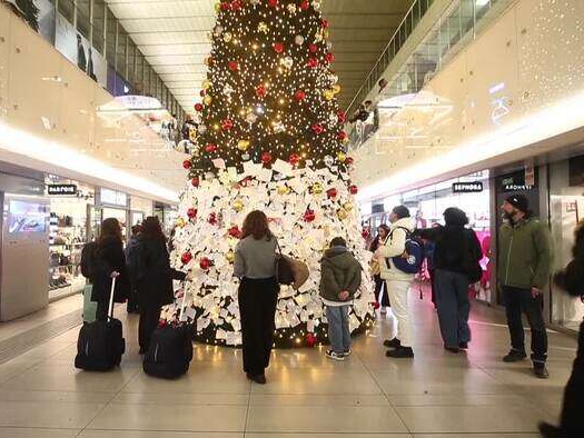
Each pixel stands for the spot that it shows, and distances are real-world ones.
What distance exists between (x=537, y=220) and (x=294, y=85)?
9.97ft

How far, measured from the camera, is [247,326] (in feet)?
14.0

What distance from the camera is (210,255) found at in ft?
17.8

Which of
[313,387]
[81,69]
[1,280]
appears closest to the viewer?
[313,387]

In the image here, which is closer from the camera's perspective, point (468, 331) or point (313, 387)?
point (313, 387)

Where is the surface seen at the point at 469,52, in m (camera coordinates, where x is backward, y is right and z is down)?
(-7.62, 2.74, -2.57)

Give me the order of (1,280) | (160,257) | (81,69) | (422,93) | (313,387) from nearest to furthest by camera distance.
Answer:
(313,387) → (160,257) → (1,280) → (81,69) → (422,93)

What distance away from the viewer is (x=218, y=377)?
14.2ft

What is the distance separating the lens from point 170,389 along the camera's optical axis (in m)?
3.99

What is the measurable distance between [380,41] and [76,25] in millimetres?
8899

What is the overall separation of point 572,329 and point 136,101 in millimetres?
10384

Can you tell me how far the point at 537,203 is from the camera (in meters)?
7.68

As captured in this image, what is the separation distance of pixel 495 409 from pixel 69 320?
610 cm

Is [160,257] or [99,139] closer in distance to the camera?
[160,257]

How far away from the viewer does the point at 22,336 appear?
6.11 m

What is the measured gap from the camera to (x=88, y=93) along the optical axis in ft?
28.3

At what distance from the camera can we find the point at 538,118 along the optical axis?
582 cm

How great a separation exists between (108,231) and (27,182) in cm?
383

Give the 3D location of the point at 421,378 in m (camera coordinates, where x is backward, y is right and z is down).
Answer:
(-4.44, 1.16, 1.45)

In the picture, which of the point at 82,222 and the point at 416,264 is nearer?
the point at 416,264

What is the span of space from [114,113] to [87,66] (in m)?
1.29

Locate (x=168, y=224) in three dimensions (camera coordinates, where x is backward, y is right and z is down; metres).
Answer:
(-21.48, -5.62, 0.23)

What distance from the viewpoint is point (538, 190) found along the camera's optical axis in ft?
25.0
